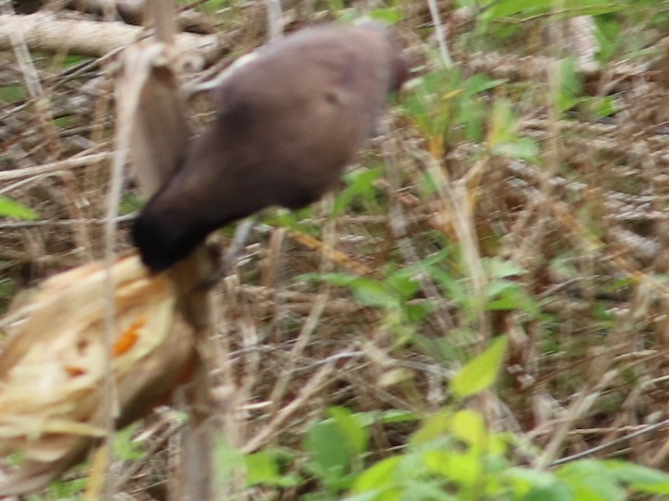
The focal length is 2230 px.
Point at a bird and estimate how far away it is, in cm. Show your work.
Location: (275, 134)
Edge pixels: (142, 253), (392, 31)
Size in pixels = √((392 - 142)² + (253 - 31)²) = 334 px
Real size ≈ 19.4 cm
Distance from the camera = focal length · real size / size in pixels = 2230 · 19.4 / 334 = 129.5 cm
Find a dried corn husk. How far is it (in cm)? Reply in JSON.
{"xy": [68, 377], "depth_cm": 130.6}
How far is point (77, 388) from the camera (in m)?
1.29
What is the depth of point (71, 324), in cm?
132.2
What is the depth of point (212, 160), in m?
1.28
